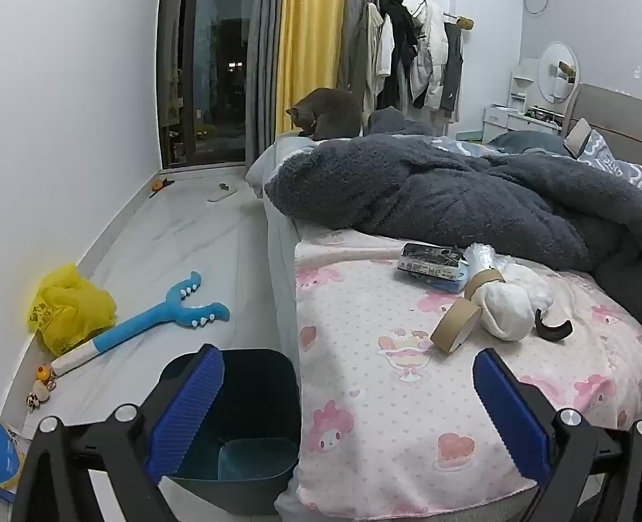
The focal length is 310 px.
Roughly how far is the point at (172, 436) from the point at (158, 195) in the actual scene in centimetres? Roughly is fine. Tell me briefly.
It comes to 216 centimeters.
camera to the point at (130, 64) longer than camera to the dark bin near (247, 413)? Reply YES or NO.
YES
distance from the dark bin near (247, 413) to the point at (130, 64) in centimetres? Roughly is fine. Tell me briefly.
The distance is about 195 centimeters.
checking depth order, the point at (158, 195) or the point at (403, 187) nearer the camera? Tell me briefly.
the point at (403, 187)
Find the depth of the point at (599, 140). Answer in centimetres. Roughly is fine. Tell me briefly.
Somewhere near 115 centimeters.
